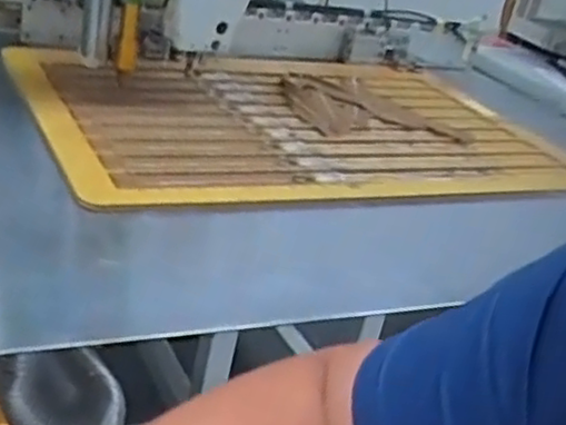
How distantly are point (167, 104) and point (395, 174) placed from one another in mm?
286

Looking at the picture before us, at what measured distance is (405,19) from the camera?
1.27 meters

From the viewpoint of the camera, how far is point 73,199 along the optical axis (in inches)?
26.88

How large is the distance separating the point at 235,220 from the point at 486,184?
32.9 cm

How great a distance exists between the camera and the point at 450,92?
121.3cm

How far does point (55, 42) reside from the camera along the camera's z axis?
1060mm

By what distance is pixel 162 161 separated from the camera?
2.599 ft

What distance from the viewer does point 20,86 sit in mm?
919

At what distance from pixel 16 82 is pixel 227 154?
0.29 m

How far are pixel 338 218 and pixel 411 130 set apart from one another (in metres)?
0.27

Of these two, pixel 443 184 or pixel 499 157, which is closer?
pixel 443 184

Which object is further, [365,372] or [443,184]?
[443,184]

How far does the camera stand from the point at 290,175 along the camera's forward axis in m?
0.82

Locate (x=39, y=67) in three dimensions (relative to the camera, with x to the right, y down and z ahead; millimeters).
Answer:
(-305, -182, 955)

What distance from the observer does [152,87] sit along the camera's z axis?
0.97m

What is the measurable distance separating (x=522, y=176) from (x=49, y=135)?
551 millimetres

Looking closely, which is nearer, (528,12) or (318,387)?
(318,387)

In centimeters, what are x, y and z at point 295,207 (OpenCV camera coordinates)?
(1.2, -0.5, 76.6)

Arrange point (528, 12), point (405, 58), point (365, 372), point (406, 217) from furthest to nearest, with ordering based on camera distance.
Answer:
point (528, 12)
point (405, 58)
point (406, 217)
point (365, 372)

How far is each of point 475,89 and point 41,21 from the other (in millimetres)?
820

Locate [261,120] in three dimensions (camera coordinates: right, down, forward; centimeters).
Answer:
(-2.6, -11.2, 95.2)

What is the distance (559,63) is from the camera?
6.808 feet

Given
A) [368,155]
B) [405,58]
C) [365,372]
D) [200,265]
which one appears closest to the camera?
[365,372]
